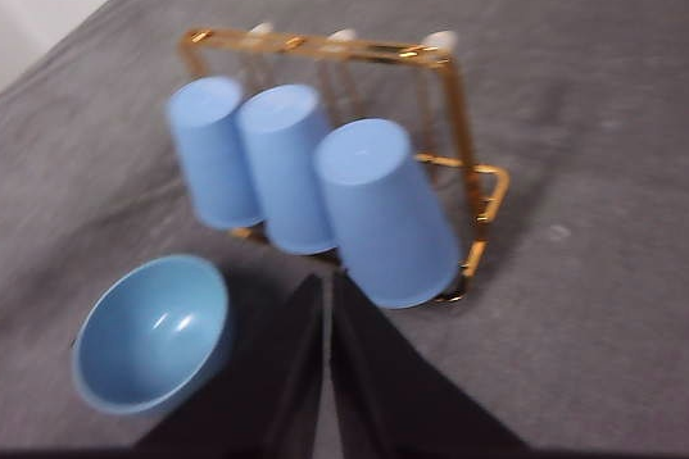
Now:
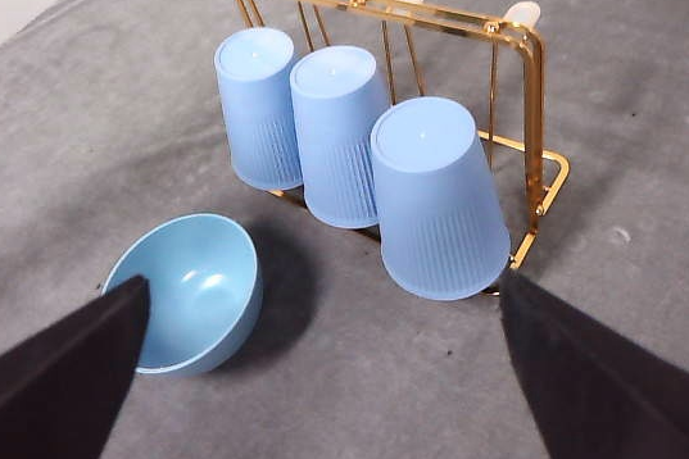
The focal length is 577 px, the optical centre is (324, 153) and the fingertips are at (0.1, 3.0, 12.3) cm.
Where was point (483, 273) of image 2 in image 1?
[435, 276]
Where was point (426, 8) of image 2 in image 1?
[357, 44]
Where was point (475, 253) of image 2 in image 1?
[425, 256]
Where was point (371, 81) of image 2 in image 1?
[315, 112]
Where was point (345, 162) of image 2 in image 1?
[299, 189]
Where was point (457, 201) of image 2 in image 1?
[400, 208]
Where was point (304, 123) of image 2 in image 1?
[257, 158]
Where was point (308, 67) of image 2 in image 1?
[255, 106]
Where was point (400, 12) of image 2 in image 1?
[334, 49]
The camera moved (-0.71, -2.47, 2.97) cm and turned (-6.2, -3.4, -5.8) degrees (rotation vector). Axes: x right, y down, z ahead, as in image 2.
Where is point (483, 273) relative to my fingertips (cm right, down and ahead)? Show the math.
In image 1: (435, 276)
Lens distortion: small
With the camera's turn undone = (435, 276) rotated by (6.2, 3.4, 5.8) degrees = (459, 225)
Shift in y = 225 − 273 = -48 px
Pixels from centre = 225 − 153 = 72 px
Depth = (focal length × move down − pixels from centre × move ahead) ÷ shift = (577 × (-2.47) − 72 × 2.97) ÷ (-48) = (-1425.19 − 213.84) ÷ (-48) = -1639.03 ÷ (-48) = 34.1 cm
Right of the camera = (x − centre x) × depth ÷ focal length = (483 − 324) × 34.1 ÷ 577 = 9.4 cm
Down from the camera = (y − centre y) × depth ÷ focal length = (273 − 153) × 34.1 ÷ 577 = 7.1 cm
Offset = (right, down, depth) − fingertips = (9.4, 7.1, 34.1) − (0.1, 3.0, 12.3) = (9.3, 4.1, 21.8) cm
Between the fingers? no
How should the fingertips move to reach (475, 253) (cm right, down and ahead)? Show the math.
In image 1: (425, 256)
Lens distortion: small
With the camera's turn undone = (425, 256) rotated by (6.2, 3.4, 5.8) degrees = (451, 205)
Shift in y = 205 − 253 = -48 px
Pixels from centre = 205 − 153 = 52 px
Depth = (focal length × move down − pixels from centre × move ahead) ÷ shift = (577 × (-2.47) − 52 × 2.97) ÷ (-48) = (-1425.19 − 154.44) ÷ (-48) = -1579.63 ÷ (-48) = 32.9 cm
Right of the camera = (x − centre x) × depth ÷ focal length = (475 − 324) × 32.9 ÷ 577 = 8.6 cm
Down from the camera = (y − centre y) × depth ÷ focal length = (253 − 153) × 32.9 ÷ 577 = 5.7 cm
Offset = (right, down, depth) − fingertips = (8.6, 5.7, 32.9) − (0.1, 3.0, 12.3) = (8.5, 2.7, 20.6) cm
Between the fingers? no
